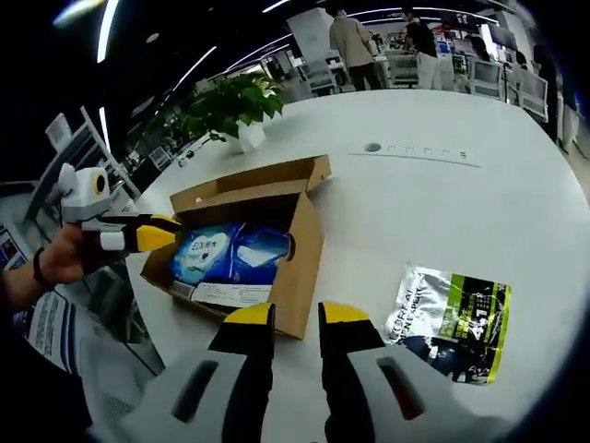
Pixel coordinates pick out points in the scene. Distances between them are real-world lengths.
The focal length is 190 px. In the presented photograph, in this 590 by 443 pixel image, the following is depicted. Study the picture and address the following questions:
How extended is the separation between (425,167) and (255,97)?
496 millimetres

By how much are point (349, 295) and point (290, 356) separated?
102 mm

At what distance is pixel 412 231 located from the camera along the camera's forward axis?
9.17 inches

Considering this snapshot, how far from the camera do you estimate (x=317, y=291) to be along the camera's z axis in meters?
0.23

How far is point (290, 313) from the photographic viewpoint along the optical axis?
0.581 ft

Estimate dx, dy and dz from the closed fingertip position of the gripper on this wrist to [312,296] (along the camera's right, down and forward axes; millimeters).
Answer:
(10, 42, 102)

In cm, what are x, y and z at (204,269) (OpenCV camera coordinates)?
(-14.4, 8.0, 27.4)

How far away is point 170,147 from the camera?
14.864 feet

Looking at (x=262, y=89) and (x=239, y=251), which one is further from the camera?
(x=262, y=89)

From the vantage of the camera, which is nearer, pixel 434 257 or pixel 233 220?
pixel 434 257

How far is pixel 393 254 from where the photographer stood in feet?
0.74

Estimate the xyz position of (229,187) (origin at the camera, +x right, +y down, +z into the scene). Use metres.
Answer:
(-0.166, -0.078, 0.460)

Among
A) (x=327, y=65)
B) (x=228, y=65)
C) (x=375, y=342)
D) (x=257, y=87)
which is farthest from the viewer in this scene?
(x=228, y=65)

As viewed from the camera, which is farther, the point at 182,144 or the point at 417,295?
the point at 182,144

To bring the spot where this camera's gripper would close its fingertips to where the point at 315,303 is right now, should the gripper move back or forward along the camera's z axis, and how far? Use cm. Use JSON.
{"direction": "forward", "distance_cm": 9.5}

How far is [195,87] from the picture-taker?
168.58 inches

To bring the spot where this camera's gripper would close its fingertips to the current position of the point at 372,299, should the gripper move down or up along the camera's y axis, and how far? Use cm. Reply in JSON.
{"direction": "down", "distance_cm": 3.7}

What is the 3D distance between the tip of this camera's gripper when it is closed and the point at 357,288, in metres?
0.11

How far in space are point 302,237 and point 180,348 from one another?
28.6cm

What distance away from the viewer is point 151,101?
148.60 inches

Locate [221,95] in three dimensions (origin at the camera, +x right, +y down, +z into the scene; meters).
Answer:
(-0.222, -0.369, 0.466)

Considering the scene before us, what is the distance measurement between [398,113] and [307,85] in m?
2.87

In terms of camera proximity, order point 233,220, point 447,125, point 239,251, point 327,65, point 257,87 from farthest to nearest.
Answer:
point 327,65 > point 257,87 > point 447,125 > point 233,220 > point 239,251

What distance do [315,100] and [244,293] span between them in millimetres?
1005

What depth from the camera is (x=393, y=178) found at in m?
0.31

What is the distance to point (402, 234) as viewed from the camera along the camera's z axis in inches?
9.31

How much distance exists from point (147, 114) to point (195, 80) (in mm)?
1762
